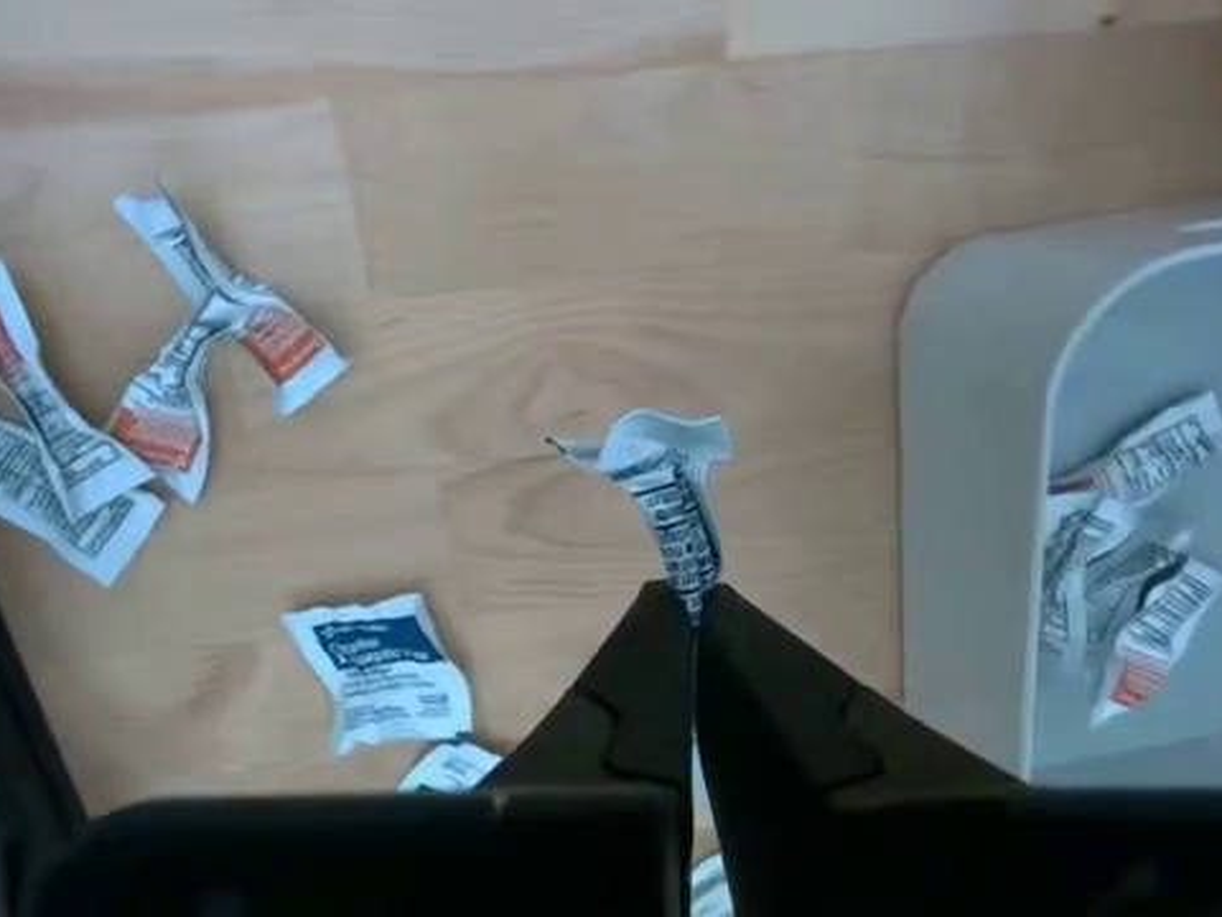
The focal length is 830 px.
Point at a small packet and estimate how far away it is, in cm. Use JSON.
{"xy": [1154, 635], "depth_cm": 25.5}
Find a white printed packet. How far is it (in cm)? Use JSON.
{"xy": [370, 645], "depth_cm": 23.6}
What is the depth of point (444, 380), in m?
0.213
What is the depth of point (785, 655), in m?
0.083
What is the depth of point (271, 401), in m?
0.211
